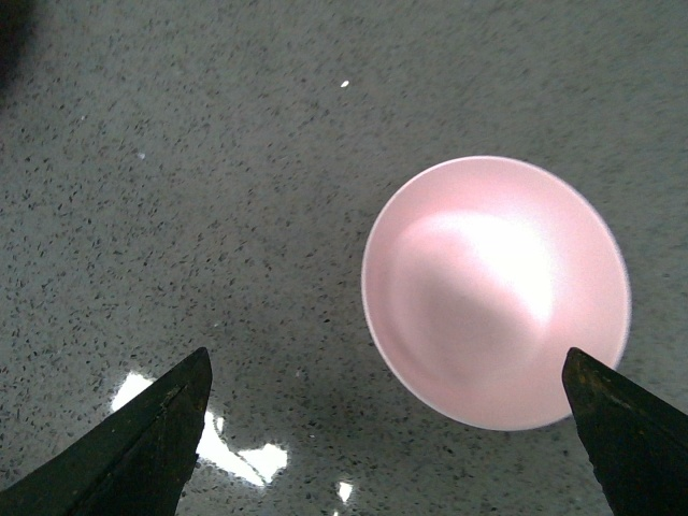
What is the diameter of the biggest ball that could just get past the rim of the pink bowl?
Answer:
4.2 in
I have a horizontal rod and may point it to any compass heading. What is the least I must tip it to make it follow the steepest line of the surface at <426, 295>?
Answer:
1 degree
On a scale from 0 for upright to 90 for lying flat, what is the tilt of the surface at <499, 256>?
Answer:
70 degrees
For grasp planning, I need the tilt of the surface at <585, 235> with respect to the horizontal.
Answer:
70 degrees
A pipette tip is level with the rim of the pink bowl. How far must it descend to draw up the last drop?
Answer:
1.8 in
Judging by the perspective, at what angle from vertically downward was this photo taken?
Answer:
15 degrees
